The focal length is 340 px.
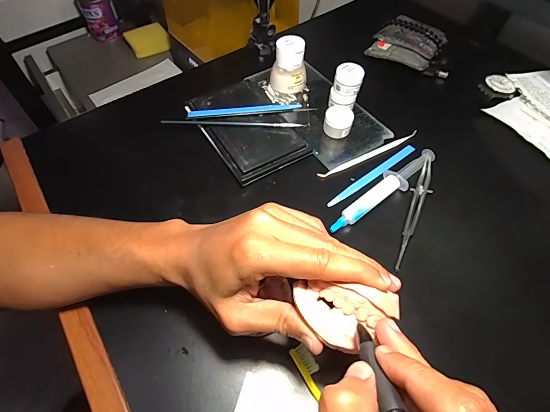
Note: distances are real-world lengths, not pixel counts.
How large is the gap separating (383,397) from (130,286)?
200 mm

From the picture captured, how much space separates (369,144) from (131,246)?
298mm

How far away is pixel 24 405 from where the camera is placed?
97.0 cm

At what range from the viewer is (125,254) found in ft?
0.853

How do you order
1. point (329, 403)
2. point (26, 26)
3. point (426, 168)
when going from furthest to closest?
point (26, 26)
point (426, 168)
point (329, 403)

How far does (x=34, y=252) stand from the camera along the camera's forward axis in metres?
0.263

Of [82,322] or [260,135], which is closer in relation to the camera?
[82,322]

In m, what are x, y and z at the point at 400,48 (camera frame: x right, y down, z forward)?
(0.175, -0.221, 0.476)

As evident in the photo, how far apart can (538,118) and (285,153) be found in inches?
12.31

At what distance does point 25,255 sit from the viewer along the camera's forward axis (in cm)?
26.2

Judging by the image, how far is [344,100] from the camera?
439mm

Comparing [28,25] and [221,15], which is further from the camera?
[28,25]

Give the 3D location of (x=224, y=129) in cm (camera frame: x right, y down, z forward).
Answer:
(-6.2, -9.4, 40.8)

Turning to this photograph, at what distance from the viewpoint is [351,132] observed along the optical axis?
1.411 feet

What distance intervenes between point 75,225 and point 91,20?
79.8 cm

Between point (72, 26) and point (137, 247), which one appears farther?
point (72, 26)

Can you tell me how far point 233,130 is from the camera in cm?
40.6

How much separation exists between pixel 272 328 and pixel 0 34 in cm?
108.3

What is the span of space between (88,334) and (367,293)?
23.7 centimetres

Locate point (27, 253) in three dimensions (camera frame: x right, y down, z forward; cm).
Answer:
(-19.8, 3.8, 26.3)

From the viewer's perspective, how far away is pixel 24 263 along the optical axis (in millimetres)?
262

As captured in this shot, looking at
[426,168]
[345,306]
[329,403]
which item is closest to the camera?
[329,403]

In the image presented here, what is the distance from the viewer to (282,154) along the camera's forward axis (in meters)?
0.388
